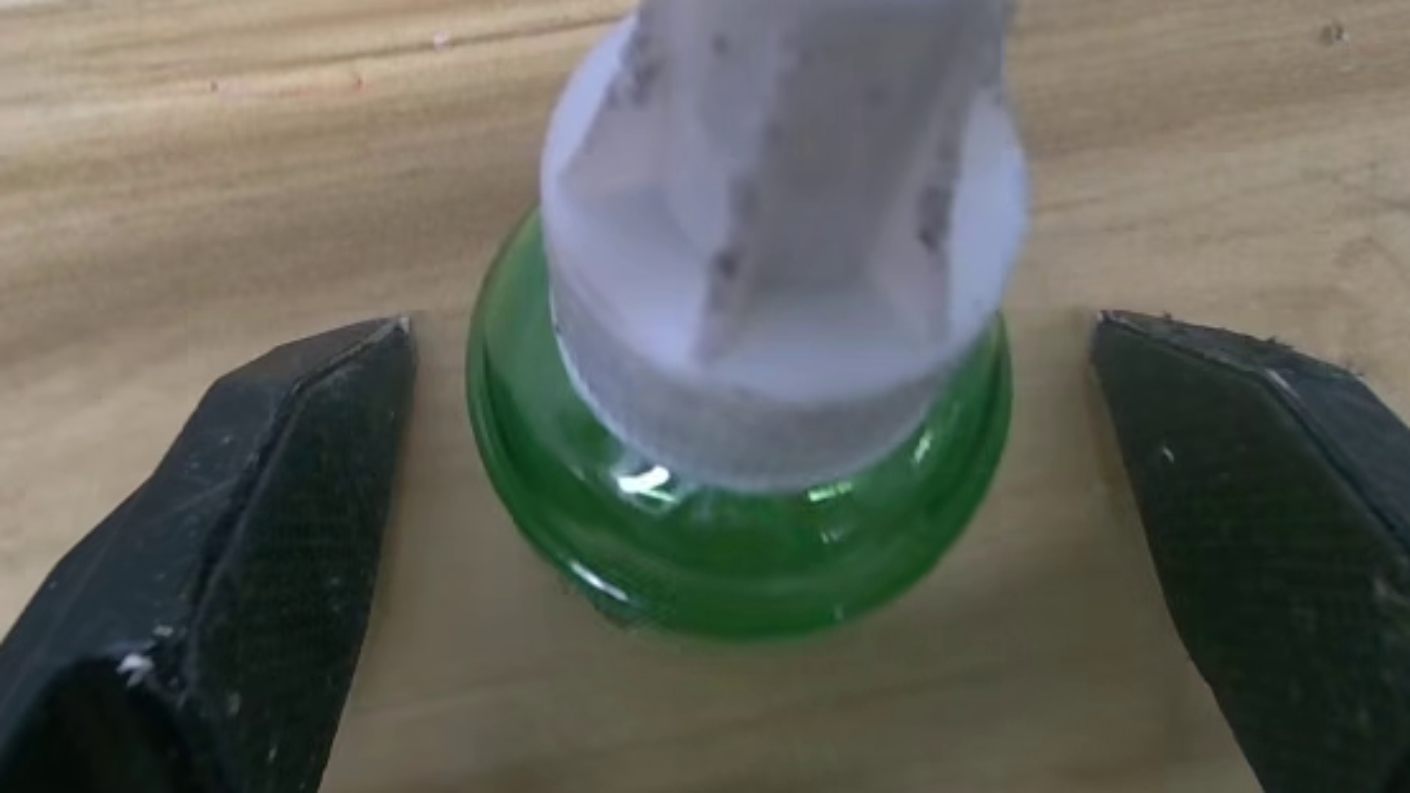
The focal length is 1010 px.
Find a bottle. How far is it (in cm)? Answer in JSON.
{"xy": [740, 346], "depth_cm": 5.9}
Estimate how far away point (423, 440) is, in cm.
9.4
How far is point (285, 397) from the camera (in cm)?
7.3
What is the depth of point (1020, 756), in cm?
8.5
